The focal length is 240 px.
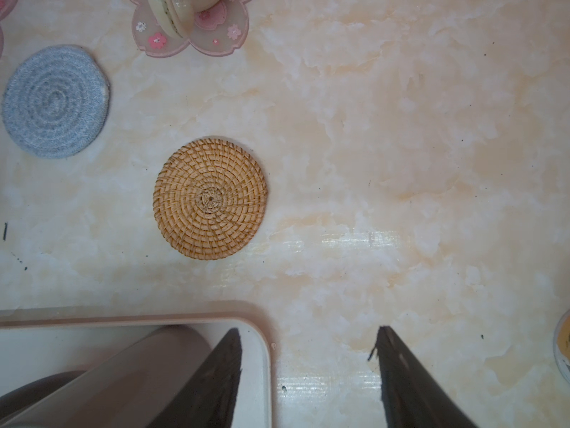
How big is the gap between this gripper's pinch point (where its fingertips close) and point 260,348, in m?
0.15

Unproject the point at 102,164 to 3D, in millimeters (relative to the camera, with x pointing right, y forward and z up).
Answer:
(-177, 255, 46)

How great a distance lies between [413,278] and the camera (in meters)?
0.21

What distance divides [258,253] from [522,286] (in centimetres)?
24.4

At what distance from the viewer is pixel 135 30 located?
0.26 meters

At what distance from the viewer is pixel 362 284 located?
8.59 inches

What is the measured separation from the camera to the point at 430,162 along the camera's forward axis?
0.22 meters

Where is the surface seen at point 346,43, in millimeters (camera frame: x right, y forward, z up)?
(64, 232, 162)

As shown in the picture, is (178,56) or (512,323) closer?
(512,323)

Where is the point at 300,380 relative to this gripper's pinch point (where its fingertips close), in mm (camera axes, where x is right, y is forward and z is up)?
(6, 124, -92)

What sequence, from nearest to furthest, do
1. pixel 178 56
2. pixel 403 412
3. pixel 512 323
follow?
pixel 403 412 < pixel 512 323 < pixel 178 56

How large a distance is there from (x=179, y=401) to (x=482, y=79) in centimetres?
31.7

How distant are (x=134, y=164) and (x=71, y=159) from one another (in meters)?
0.06

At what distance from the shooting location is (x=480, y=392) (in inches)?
7.91

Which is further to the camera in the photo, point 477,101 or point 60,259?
point 60,259

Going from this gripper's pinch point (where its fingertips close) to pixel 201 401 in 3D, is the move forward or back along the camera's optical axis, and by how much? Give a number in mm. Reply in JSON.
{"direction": "back", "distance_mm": 30}

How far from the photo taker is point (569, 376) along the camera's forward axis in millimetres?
188

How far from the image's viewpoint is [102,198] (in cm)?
25.2

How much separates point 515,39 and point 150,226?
401mm

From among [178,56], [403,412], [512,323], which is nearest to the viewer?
[403,412]

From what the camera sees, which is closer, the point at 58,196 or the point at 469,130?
the point at 469,130

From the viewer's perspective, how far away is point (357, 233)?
221 mm

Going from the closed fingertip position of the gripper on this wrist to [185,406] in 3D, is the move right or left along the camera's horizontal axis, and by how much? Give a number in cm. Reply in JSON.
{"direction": "left", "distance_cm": 3.3}

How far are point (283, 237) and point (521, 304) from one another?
0.23 metres

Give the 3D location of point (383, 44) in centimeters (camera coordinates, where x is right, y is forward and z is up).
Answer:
(10.1, 22.8, 16.1)

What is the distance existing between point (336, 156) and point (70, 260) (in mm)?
271

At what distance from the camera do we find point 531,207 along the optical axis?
20.3 cm
